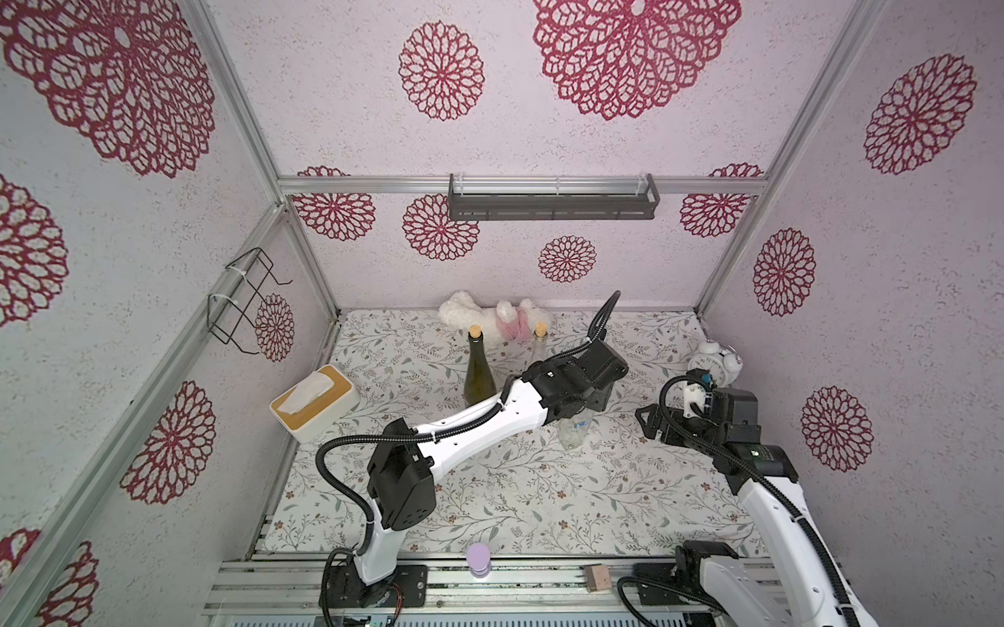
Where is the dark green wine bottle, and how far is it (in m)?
(477, 376), 0.819 m
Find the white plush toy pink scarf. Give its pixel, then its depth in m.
(506, 322), 1.055 m
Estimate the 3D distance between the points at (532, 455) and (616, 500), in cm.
21.0
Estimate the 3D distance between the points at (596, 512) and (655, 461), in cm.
19.7
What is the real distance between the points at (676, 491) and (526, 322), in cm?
55.2
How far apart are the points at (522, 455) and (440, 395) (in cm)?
27.5
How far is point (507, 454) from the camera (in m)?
0.932
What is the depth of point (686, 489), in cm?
88.0
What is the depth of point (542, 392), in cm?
54.4
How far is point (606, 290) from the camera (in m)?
1.235
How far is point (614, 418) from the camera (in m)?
0.993
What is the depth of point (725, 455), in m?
0.544
